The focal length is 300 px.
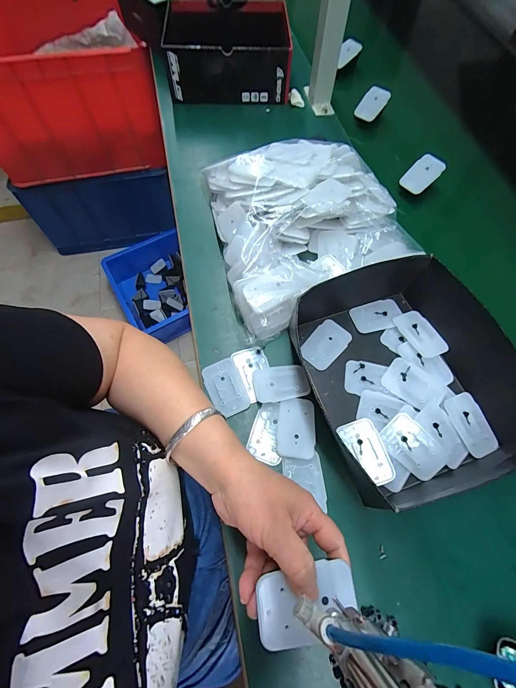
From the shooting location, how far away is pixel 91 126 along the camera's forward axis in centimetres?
90.2

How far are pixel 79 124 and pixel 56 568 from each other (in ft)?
3.70

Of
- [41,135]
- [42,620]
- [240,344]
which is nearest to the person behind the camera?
[42,620]

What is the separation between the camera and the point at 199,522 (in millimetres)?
354

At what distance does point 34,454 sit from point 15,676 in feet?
0.37

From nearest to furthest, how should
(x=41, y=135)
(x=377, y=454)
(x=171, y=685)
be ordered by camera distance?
(x=171, y=685), (x=377, y=454), (x=41, y=135)

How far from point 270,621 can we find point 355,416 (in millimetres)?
217

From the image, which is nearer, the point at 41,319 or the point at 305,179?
the point at 41,319

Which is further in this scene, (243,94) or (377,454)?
(243,94)

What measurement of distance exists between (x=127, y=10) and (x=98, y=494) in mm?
874

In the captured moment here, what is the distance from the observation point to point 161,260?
4.224 feet

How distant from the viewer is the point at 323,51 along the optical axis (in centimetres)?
51.2

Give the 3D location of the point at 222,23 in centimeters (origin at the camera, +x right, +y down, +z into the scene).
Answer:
(-6.9, -62.7, 59.2)

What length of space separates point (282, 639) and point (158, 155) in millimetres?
1206

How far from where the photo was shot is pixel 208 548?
34.7 centimetres

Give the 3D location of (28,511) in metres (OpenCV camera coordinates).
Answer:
(-0.133, 0.097, 0.176)

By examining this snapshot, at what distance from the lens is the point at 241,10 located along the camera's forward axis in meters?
0.57

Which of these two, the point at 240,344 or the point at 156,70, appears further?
the point at 156,70

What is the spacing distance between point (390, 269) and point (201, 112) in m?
0.50

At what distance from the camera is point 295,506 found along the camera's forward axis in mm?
233

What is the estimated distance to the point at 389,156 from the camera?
67.1 centimetres

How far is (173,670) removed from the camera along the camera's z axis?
0.22 m

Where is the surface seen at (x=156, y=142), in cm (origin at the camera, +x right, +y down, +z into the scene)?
(-32.3, -64.3, 96.7)
